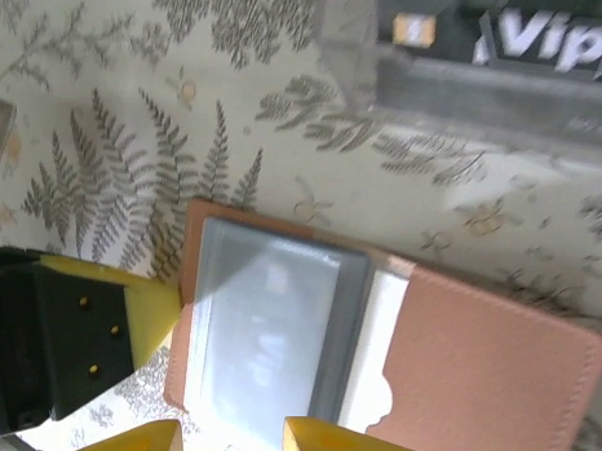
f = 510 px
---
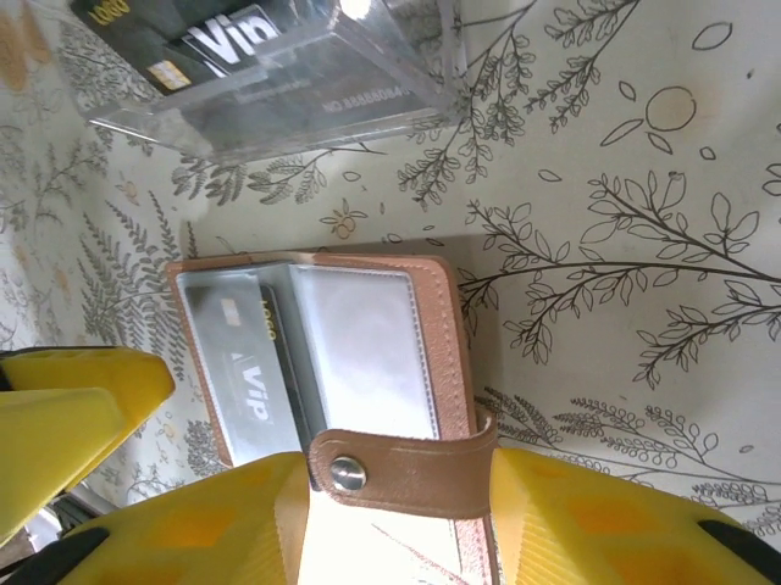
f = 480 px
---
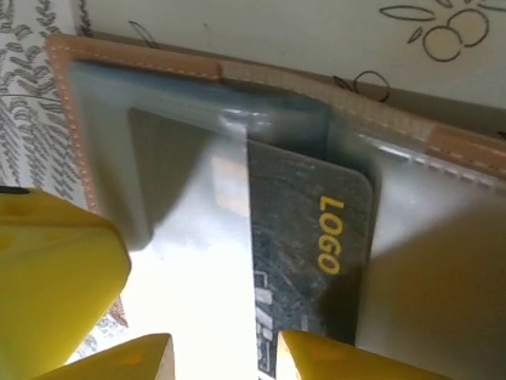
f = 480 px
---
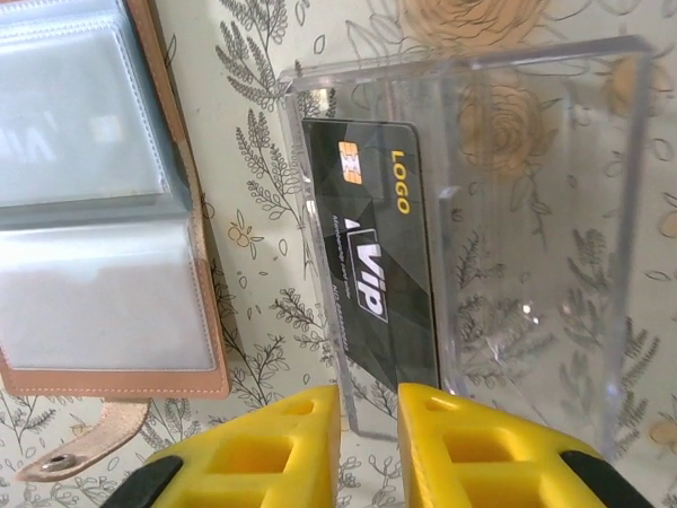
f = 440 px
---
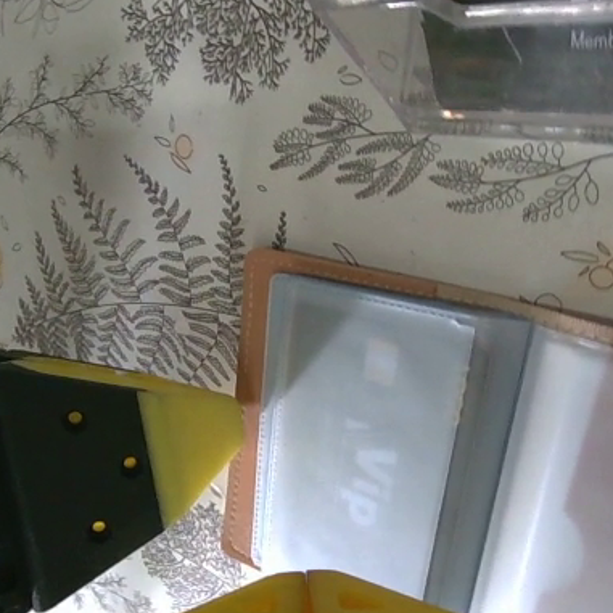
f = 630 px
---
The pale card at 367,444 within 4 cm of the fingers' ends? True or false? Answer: false
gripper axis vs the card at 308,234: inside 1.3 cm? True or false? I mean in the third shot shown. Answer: false
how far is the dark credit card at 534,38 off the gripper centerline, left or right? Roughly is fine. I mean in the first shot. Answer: right by 8 cm
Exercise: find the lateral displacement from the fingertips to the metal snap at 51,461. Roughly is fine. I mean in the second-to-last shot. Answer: left by 11 cm
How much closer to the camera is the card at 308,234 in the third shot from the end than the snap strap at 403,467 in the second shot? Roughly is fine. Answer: 3 cm
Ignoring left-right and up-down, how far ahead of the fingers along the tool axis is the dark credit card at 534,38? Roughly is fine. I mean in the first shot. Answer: ~7 cm
